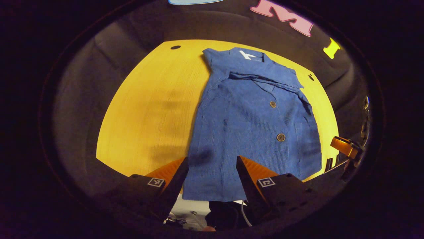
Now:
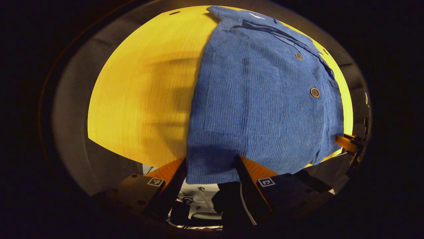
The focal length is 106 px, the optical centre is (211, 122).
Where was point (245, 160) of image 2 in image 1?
on the gripper
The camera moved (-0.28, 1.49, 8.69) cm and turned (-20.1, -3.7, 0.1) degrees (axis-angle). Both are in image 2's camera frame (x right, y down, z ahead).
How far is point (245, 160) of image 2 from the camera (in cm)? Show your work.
In image 1: it moves with the camera, so can't triangulate
Depth ≈ 12.0 cm
